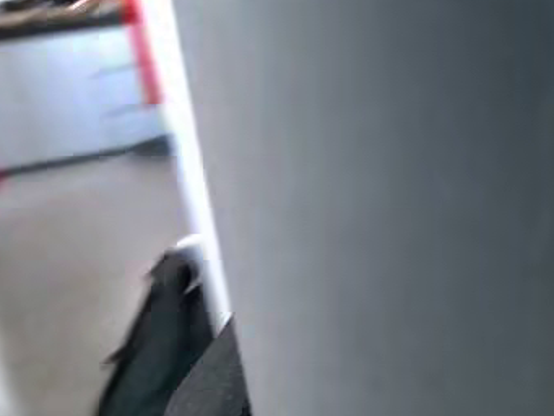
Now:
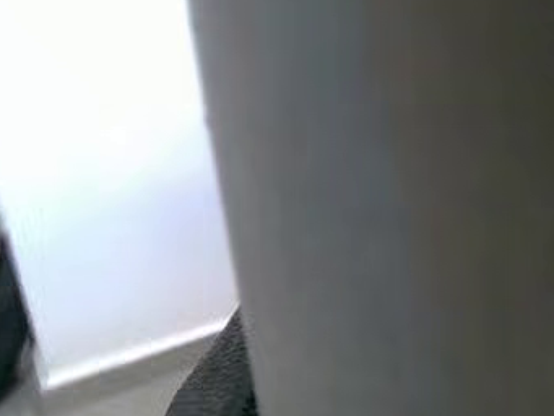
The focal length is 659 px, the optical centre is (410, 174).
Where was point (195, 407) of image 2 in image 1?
on the gripper
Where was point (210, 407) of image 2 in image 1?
on the gripper
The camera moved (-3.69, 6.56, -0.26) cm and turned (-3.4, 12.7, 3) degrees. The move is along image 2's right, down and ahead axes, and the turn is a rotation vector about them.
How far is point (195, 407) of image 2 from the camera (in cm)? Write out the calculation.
In image 1: it moves with the camera, so can't triangulate
Depth by eye ~ 6.6 cm
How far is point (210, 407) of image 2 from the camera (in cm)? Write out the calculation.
In image 1: it moves with the camera, so can't triangulate
Depth by eye ~ 6.6 cm
